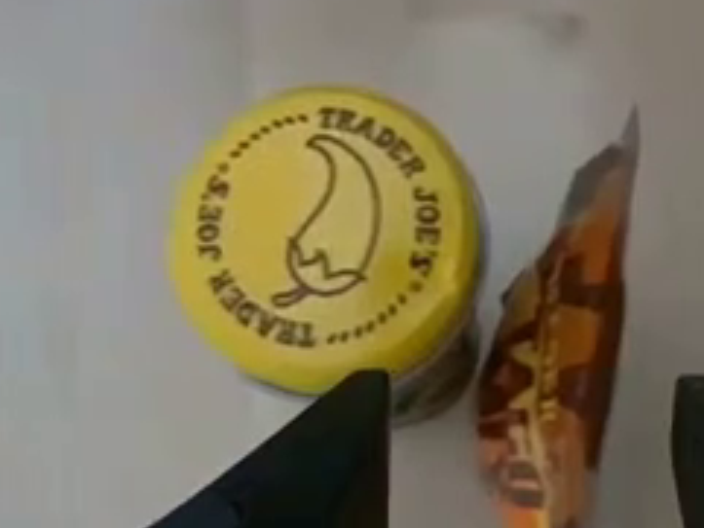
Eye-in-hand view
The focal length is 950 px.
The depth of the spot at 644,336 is 0.238 metres.
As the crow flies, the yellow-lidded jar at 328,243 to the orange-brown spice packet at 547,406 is 0.042 metres.
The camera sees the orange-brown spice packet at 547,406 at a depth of 0.143 metres.
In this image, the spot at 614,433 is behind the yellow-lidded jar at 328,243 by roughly 0.092 metres.
